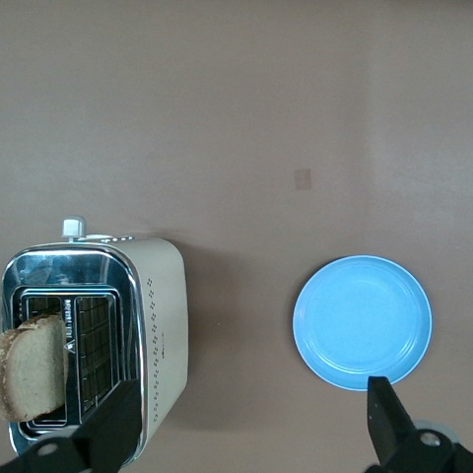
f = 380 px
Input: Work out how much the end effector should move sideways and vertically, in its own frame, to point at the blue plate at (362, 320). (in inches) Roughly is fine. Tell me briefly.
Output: The gripper should go 5 inches right and 4 inches down.
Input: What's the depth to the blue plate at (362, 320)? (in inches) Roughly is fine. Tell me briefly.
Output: Approximately 22 inches.
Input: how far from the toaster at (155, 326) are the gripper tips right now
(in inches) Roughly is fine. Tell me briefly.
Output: About 12 inches.
